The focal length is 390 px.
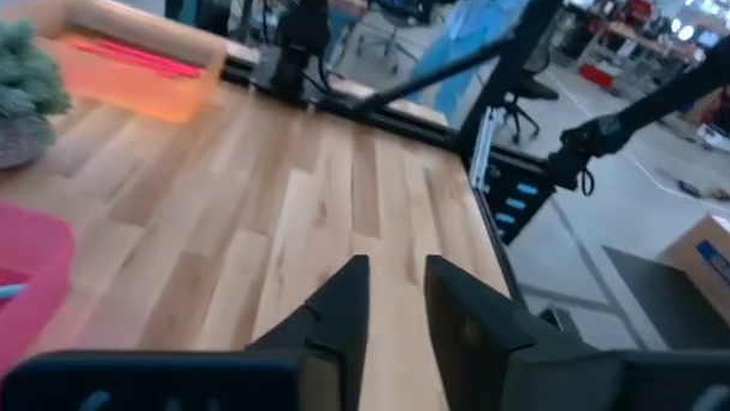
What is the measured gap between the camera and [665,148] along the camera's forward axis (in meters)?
5.12

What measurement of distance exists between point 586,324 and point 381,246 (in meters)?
1.87

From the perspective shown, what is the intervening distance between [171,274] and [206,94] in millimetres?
356

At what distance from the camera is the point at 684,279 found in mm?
2641

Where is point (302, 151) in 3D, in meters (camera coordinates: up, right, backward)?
(0.085, -0.097, -0.612)

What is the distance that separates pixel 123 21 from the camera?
64.6 cm

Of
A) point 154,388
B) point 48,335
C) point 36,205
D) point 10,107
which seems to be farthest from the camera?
point 36,205

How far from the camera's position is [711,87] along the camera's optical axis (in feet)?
2.03

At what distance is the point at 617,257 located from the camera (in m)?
2.54

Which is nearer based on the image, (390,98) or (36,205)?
(36,205)

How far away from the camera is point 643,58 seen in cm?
500.4

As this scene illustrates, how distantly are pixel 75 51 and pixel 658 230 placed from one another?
3775mm

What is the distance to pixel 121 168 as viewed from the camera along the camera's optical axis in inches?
17.97

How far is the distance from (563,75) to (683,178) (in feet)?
6.21

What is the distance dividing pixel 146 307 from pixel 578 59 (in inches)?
240.47

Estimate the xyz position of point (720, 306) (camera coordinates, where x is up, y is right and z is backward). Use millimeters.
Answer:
(-637, 2242, -2413)

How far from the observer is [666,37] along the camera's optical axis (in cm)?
490.8

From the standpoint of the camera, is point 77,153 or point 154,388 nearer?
point 154,388

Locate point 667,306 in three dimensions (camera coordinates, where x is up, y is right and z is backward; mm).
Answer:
(-610, 1825, -2308)

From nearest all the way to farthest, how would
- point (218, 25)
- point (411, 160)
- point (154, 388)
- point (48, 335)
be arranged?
point (154, 388)
point (48, 335)
point (411, 160)
point (218, 25)

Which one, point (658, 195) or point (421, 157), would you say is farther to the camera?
point (658, 195)

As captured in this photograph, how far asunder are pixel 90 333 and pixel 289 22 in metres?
0.54

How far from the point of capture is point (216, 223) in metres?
0.44
